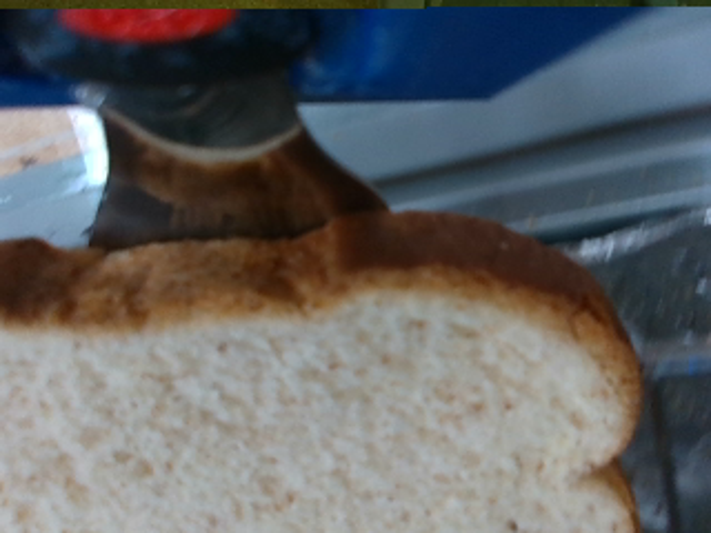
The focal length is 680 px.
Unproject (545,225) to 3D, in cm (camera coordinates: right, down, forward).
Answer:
(3.6, -0.8, 13.5)

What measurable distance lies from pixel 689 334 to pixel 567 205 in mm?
51

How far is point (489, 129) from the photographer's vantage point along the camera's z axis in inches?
5.61

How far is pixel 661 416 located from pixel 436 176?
3.41 inches

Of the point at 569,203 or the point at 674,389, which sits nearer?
the point at 569,203

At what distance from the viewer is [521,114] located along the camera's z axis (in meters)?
0.14

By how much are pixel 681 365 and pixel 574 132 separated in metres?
0.07

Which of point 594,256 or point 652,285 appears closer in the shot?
point 594,256

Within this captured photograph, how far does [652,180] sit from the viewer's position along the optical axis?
12.7cm

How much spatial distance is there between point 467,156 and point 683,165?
0.04 meters

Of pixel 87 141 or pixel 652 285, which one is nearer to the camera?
pixel 652 285

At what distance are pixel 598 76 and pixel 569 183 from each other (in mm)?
22

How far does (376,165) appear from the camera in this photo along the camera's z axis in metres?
0.15

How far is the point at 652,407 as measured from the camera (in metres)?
0.17

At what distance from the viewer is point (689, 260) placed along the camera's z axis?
5.72 inches

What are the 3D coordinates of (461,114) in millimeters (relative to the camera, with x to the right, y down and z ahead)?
(20, -32, 144)

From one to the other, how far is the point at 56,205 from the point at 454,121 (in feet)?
0.37

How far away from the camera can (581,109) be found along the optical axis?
0.445 feet

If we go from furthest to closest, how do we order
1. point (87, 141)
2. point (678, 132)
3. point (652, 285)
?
point (87, 141) > point (652, 285) > point (678, 132)

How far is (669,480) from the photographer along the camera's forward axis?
183 millimetres

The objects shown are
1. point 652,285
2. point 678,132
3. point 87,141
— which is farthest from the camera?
point 87,141

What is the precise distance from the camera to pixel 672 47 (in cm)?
12.8

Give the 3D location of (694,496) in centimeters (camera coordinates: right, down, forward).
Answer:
(8.8, 6.2, 18.3)
